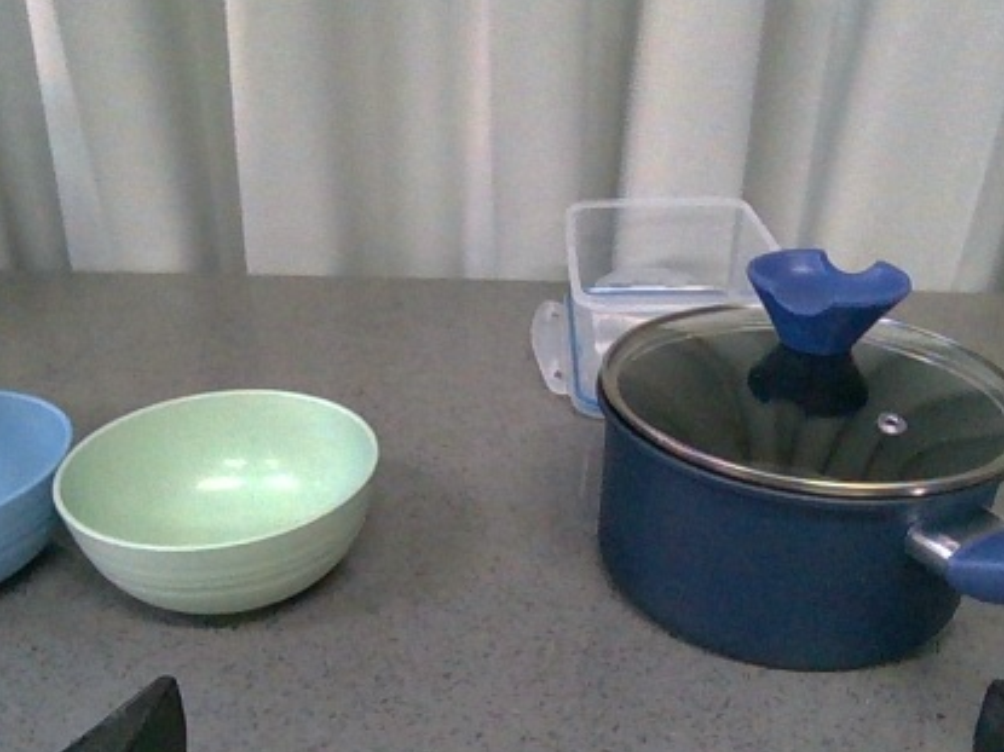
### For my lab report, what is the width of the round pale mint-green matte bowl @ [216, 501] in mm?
I'd estimate 125 mm.

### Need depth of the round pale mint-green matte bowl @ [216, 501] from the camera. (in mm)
463 mm, roughly.

